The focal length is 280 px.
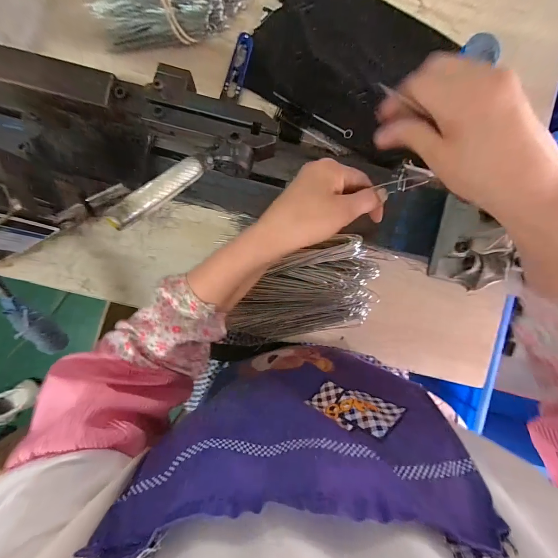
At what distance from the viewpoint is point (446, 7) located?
407 mm

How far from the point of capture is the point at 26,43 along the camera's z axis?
36.7cm

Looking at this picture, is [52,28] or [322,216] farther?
[52,28]

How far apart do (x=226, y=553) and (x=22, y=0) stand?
0.594 meters

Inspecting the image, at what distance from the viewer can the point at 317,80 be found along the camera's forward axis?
395 mm

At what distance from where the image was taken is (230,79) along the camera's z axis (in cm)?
39.0

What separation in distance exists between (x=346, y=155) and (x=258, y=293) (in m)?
0.234

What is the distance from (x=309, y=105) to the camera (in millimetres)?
393

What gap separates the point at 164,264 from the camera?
15.62 inches

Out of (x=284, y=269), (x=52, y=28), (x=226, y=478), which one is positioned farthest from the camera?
(x=52, y=28)

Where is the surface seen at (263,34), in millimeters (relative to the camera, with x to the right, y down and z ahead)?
(-21, -333, 385)

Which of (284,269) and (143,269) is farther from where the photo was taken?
(143,269)

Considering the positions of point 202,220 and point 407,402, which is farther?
point 202,220

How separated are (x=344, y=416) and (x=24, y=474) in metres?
0.221

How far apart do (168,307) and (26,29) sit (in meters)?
0.425

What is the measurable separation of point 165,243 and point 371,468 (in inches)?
13.95

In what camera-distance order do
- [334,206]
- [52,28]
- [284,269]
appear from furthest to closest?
[52,28], [284,269], [334,206]

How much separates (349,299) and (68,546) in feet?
1.027

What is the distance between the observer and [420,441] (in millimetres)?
197

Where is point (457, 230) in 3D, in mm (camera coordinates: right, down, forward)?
(208, -57, 330)

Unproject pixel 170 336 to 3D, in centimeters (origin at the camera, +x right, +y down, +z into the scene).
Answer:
(-9.3, 4.9, 24.2)

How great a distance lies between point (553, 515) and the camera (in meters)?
0.159

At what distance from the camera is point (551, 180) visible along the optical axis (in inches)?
6.85
